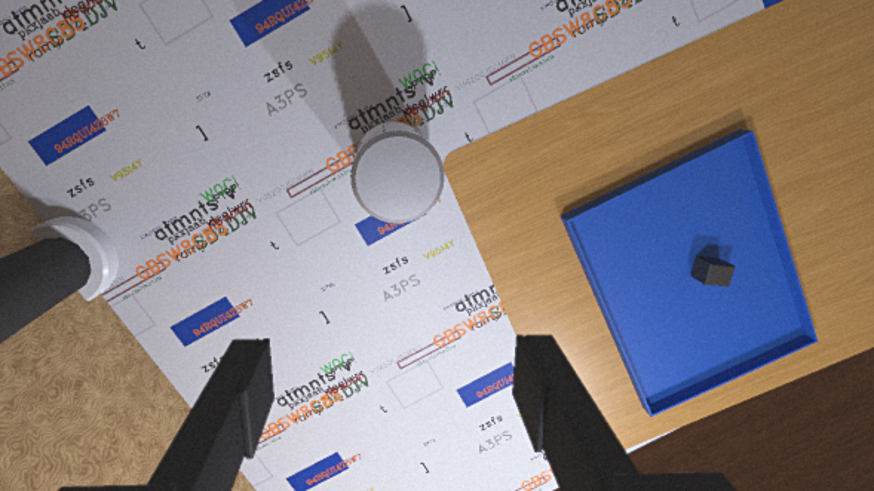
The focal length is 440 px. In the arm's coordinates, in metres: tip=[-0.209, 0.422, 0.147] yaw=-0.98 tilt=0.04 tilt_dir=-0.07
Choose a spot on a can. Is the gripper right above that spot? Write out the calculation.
Can: pixel (396, 174)
Spot straight below the gripper: (383, 187)
Error right in the image ≈ 0.010 m
Error up in the image ≈ 0.010 m
Image right, in the arm's axes = (cos(yaw), sin(yaw)) = (cos(-0.98), sin(-0.98)) = (0.557, -0.830)
Image up, in the arm's axes = (-sin(yaw), cos(yaw)) = (0.830, 0.557)
Move = error right × image right + error up × image up = 0.010 × (0.557, -0.830) + 0.010 × (0.830, 0.557) = (0.014, -0.003) m
Goal = tip + move = (-0.209, 0.422) + (0.014, -0.003) = (-0.195, 0.419) m
Distance to move = √(0.014² + (-0.003)²) = 0.014 m
Lined up (within 0.02 m)? 0.014 < 0.02, so yes
